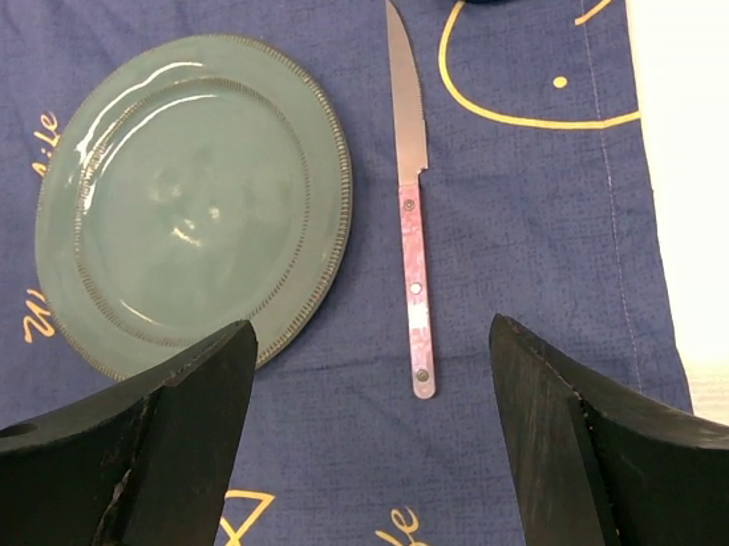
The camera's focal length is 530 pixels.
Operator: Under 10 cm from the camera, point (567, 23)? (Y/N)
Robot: N.
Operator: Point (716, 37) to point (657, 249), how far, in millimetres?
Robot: Approx. 114 mm.
